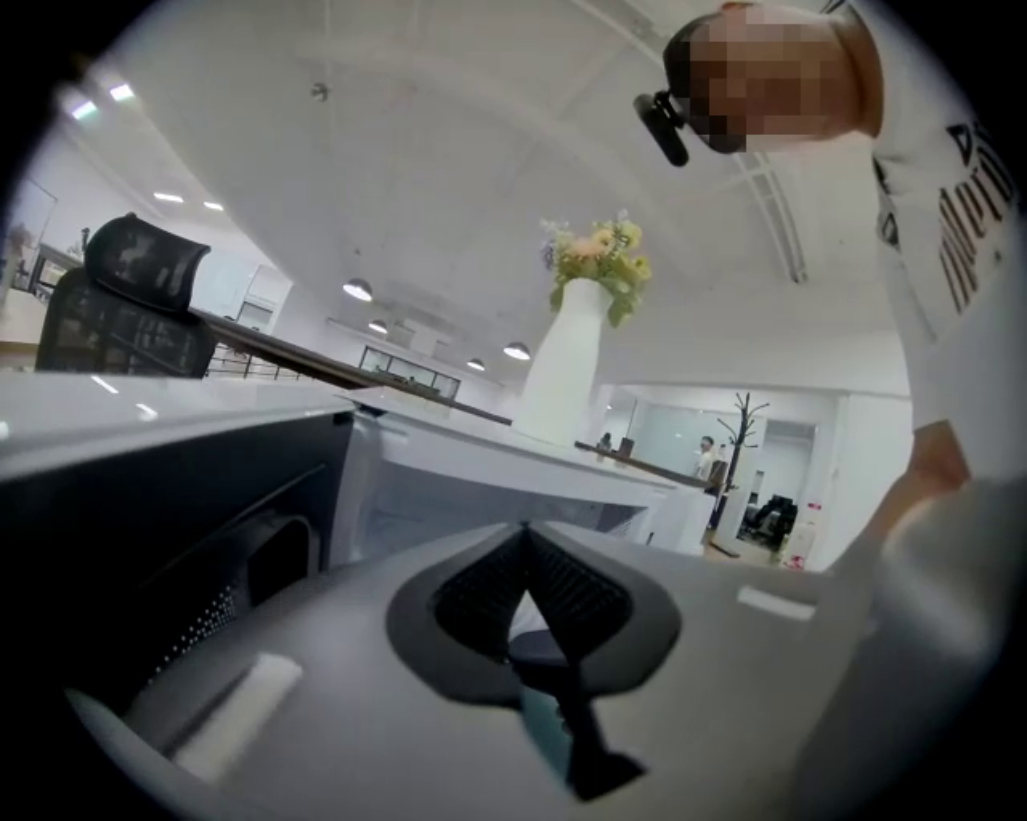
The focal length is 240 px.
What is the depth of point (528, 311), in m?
4.537
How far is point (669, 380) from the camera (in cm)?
281.2
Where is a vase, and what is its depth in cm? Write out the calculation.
Location: (551, 414)
Edge pixels: (538, 351), (594, 369)
Size in the image = √((594 − 538)² + (369 − 351)²) = 59 px
Actual size ≈ 8.3 cm
Depth = focal length × actual size / size in the image = 240 × 8.3 / 59 = 33.8 cm
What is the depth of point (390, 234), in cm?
311.6
